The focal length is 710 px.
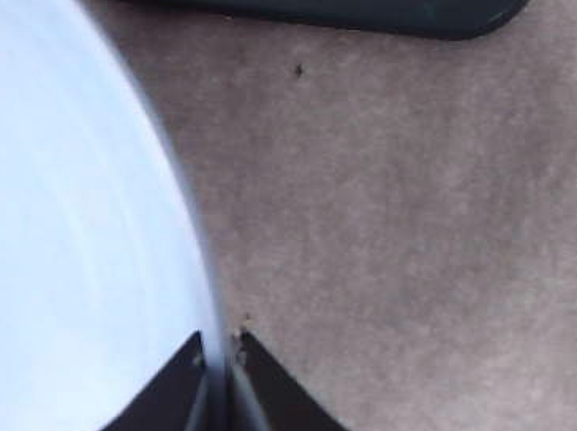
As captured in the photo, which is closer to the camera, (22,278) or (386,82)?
(22,278)

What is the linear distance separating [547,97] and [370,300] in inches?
3.52

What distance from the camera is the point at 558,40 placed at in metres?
0.245

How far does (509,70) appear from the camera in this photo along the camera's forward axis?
249 millimetres

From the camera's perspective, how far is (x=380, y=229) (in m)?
0.256

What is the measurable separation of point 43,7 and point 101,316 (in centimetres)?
6.7

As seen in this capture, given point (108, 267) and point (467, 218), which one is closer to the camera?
point (108, 267)

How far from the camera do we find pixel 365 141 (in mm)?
261

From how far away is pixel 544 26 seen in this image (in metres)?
0.247

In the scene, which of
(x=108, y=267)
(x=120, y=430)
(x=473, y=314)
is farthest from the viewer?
(x=473, y=314)

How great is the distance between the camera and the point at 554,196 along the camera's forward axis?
0.789 feet

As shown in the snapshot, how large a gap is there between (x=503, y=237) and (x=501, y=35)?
0.069 metres

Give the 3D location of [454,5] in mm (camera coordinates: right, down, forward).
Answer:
(56, -72, 251)

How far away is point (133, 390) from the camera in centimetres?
15.4

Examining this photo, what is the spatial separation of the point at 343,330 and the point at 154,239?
12.7cm

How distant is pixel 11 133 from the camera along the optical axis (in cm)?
15.1

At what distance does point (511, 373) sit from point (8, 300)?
0.520 ft

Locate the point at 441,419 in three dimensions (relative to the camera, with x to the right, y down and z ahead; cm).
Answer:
(5.0, 6.7, 24.2)

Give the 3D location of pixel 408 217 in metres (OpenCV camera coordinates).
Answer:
(0.042, 0.001, 0.254)

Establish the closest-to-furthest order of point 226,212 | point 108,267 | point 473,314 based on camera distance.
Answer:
point 108,267
point 473,314
point 226,212

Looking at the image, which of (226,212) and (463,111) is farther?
(226,212)

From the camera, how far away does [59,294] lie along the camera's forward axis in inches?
6.28

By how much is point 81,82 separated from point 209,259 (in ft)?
0.160
